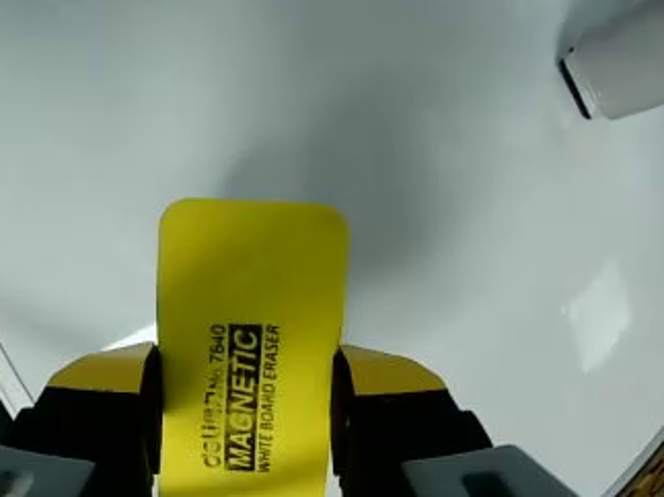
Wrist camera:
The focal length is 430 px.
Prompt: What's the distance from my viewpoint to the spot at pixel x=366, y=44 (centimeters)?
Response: Its depth is about 18.2cm.

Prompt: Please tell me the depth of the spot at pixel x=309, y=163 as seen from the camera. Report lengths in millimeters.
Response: About 179mm.

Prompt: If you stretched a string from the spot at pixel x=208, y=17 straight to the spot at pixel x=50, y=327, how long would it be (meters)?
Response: roughly 0.158m

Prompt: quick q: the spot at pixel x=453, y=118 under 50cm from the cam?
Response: yes

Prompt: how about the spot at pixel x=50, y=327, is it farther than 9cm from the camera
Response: yes

